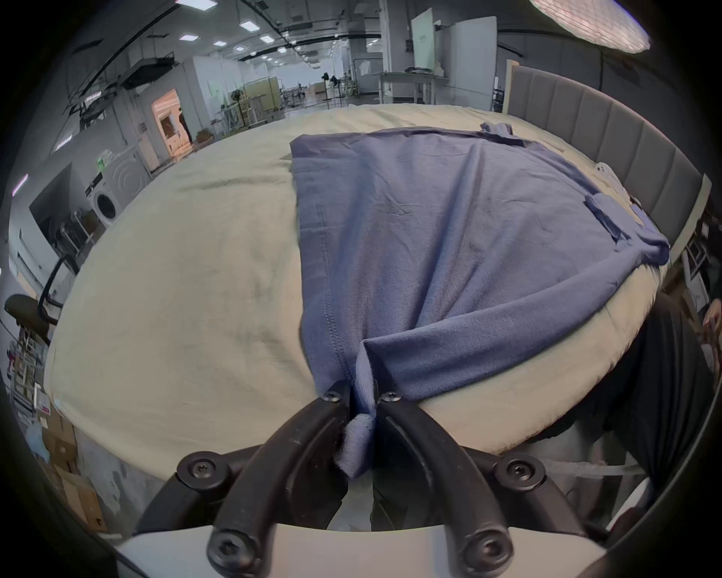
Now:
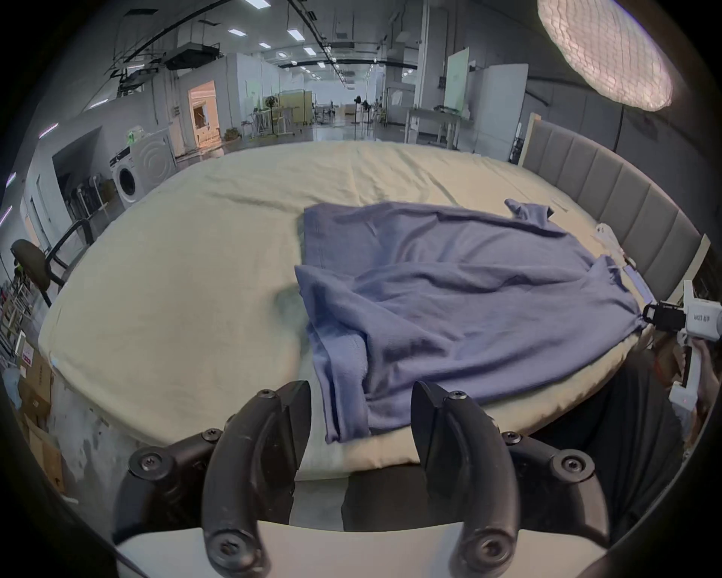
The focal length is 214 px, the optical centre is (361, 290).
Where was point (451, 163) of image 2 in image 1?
[432, 114]
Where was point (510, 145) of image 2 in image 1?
[491, 98]
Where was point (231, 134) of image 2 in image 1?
[203, 136]
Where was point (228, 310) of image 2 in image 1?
[194, 302]
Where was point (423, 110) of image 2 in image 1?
[394, 73]
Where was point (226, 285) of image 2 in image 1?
[193, 275]
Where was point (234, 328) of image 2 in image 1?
[202, 322]
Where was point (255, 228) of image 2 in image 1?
[222, 207]
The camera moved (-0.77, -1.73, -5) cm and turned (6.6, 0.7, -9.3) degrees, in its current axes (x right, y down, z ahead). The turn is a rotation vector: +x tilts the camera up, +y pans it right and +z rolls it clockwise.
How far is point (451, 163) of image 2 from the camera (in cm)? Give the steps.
Match in image 1: (432, 114)
Lens distortion: too large to triangulate
Estimated depth ≈ 65.5 cm
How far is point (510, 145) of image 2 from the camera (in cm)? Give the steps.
Match in image 1: (491, 98)
Lens distortion: too large to triangulate
Estimated depth ≈ 190.5 cm
